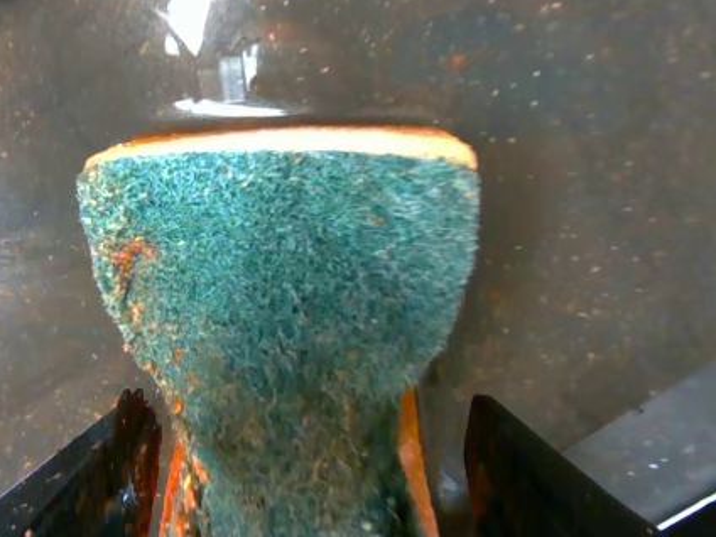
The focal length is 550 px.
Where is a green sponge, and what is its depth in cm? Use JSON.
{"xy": [276, 301], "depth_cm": 7.8}
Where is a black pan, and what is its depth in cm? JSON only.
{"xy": [649, 130], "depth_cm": 10.6}
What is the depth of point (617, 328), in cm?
11.4
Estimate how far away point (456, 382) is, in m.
0.115
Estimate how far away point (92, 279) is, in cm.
10.7
